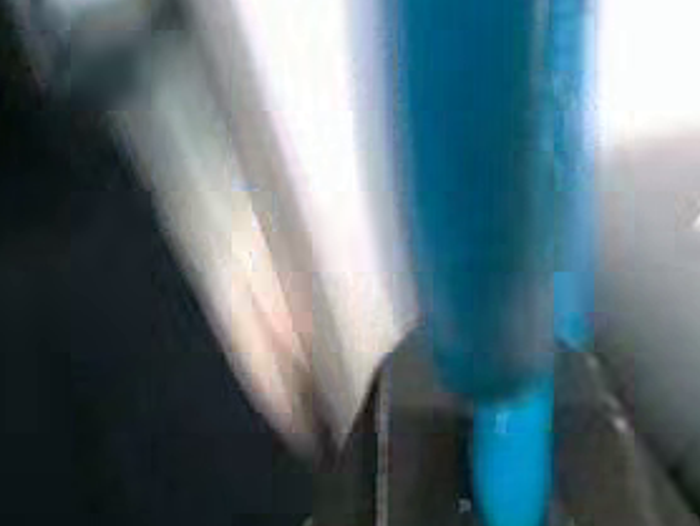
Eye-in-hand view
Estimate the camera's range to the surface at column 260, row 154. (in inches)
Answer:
41.4 in.
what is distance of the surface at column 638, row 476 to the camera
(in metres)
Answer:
The depth is 0.074 m.
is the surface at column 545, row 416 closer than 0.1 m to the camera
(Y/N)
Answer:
Y
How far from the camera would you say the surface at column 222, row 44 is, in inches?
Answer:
Estimated at 39.7 in.
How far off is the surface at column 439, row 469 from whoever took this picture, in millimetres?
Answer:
The camera is 74 mm from the surface at column 439, row 469.
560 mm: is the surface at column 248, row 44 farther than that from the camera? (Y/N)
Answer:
Y
